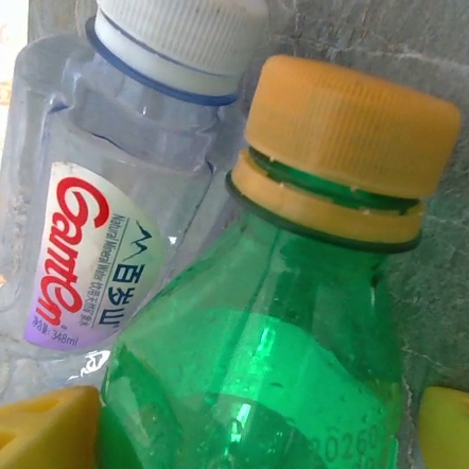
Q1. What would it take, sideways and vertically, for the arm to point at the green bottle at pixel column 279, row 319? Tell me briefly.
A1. 3 mm right and 32 mm up, roughly.

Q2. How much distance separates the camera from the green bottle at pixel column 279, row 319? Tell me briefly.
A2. Looks like 70 mm.

